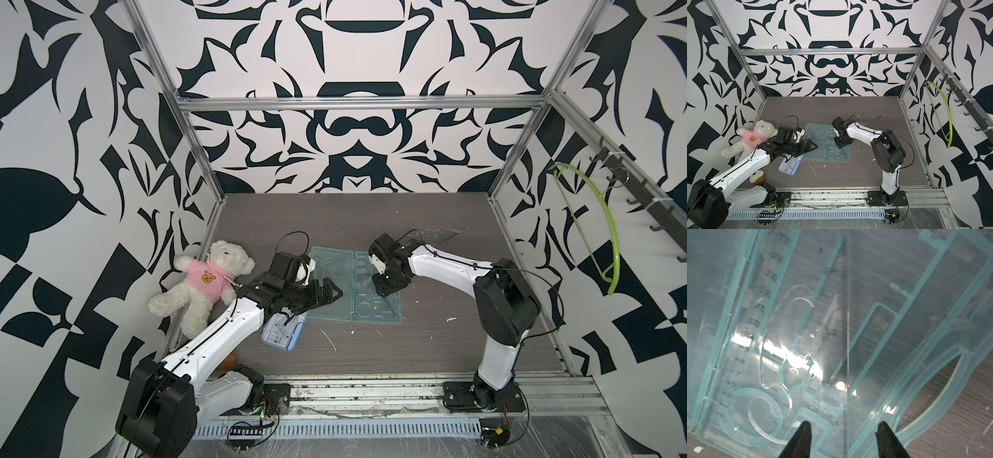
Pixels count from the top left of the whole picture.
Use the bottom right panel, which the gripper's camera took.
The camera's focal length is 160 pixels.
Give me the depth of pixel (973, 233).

82 mm

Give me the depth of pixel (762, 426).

143 mm

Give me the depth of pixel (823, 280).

100 mm

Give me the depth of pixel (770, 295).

108 mm

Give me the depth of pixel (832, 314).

106 mm

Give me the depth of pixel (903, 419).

124 mm

